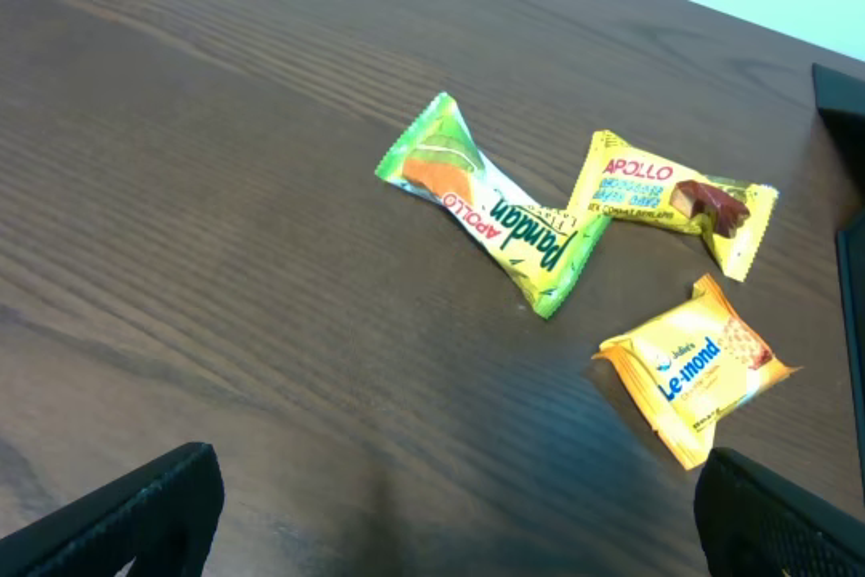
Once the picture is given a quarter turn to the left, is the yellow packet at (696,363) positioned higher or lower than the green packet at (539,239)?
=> higher
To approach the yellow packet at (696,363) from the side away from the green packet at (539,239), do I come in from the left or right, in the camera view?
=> right
